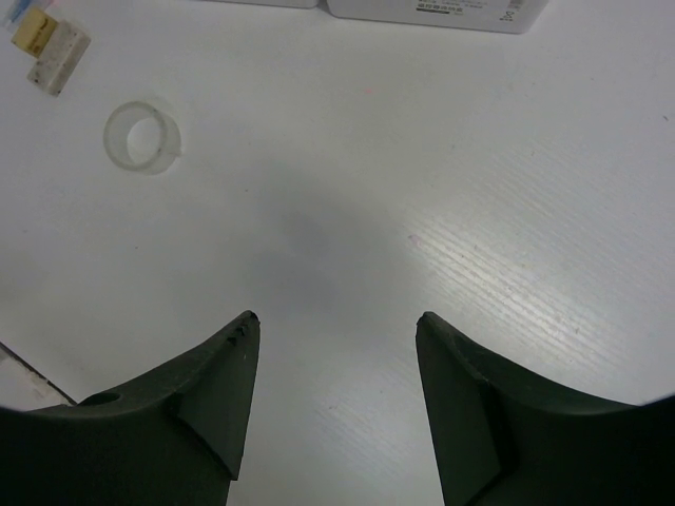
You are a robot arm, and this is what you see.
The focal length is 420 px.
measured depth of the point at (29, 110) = 32.8 centimeters.
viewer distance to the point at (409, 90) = 29.0 centimeters.
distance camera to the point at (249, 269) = 30.9 centimeters.
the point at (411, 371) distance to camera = 29.6 centimeters.
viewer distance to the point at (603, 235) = 27.7 centimeters.
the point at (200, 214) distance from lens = 31.2 centimeters.
